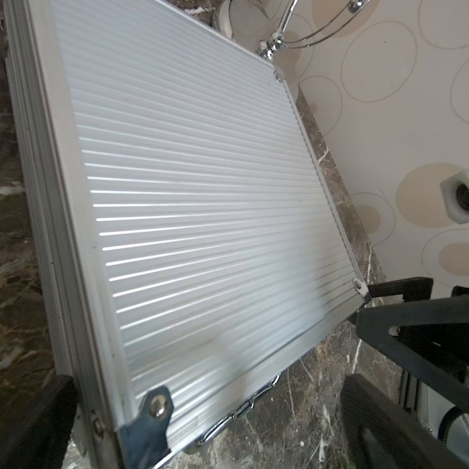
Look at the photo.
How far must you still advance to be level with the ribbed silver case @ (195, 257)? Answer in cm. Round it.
Roughly 4cm
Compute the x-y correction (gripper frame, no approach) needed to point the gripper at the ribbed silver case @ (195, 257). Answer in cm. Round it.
Left: 1cm; up: 3cm
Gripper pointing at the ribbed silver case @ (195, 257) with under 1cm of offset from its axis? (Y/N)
N
